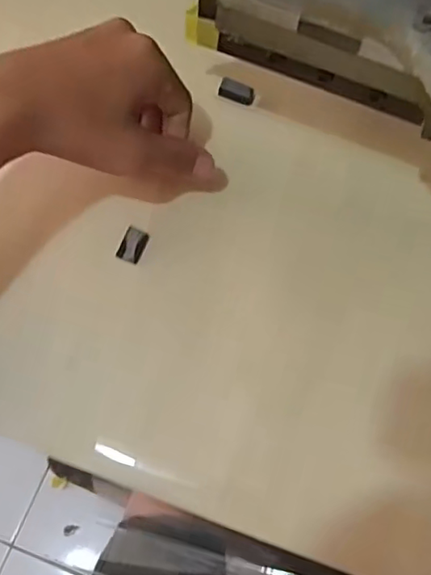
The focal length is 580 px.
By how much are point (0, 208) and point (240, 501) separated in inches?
9.00

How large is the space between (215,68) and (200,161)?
98mm

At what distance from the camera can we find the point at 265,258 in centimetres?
38.2

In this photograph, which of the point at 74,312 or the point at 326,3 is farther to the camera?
the point at 74,312

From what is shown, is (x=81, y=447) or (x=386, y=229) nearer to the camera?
(x=81, y=447)

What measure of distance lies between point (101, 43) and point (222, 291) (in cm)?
15.3

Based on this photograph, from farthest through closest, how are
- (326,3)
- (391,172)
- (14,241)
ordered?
(391,172) → (14,241) → (326,3)

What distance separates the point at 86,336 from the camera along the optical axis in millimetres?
358

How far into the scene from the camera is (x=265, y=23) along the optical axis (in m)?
0.312

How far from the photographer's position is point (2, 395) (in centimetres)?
33.6

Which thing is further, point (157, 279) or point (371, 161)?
point (371, 161)

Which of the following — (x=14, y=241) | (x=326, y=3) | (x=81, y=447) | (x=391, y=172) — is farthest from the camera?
(x=391, y=172)

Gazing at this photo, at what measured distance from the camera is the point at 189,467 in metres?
0.337

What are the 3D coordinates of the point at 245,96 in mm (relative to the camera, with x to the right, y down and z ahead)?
(21, -130, 427)

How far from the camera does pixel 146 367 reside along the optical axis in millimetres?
359

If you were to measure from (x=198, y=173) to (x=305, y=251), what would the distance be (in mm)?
84

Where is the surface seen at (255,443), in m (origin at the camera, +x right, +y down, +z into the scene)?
(0.024, 0.095, 0.342)

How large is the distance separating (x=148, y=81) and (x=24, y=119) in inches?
2.89

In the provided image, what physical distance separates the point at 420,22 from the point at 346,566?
279 millimetres

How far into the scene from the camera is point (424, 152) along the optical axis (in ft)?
1.386

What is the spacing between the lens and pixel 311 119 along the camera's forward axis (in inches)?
16.99

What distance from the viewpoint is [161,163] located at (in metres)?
0.347

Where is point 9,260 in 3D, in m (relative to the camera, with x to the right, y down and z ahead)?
(-0.130, -0.015, 0.371)
